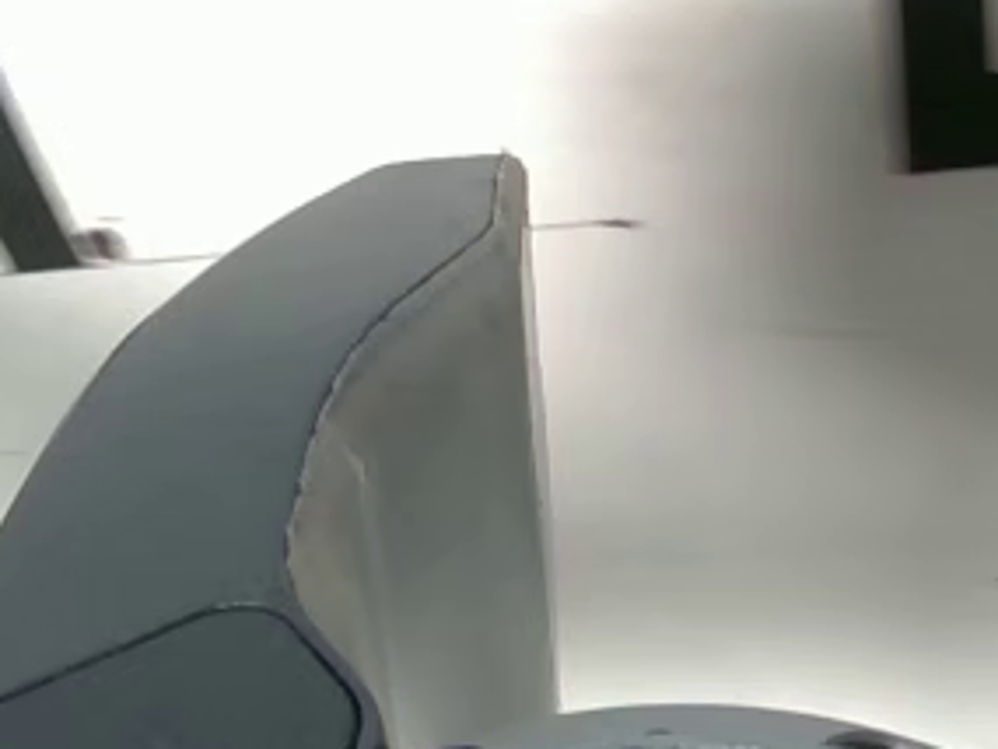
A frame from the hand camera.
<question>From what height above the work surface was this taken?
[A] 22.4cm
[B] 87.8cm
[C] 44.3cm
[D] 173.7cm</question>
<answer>A</answer>
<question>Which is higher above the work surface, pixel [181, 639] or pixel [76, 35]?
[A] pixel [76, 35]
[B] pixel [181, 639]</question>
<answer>B</answer>
